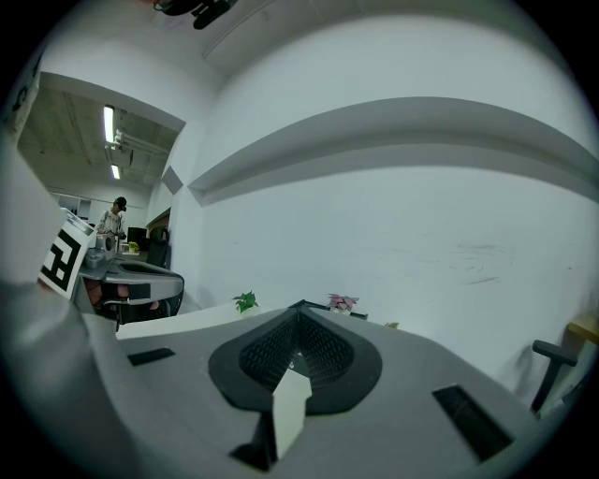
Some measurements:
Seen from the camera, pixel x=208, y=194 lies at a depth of 42.0 inches.
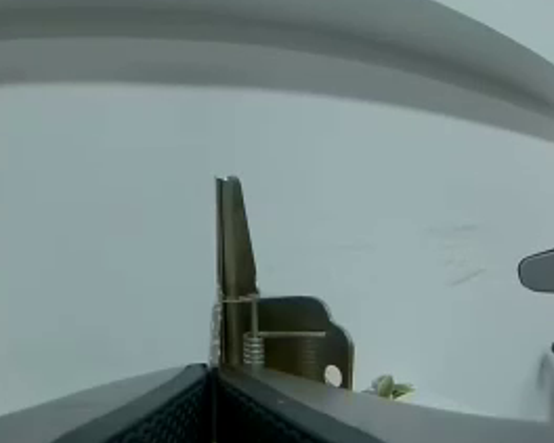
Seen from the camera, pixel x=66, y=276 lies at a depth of 14.6 inches.
